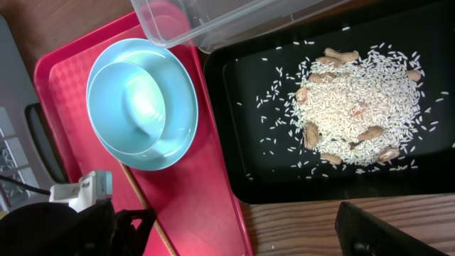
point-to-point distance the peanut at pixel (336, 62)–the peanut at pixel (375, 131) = 9 cm.
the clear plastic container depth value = 19 cm.
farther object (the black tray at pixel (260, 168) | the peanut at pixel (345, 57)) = The black tray.
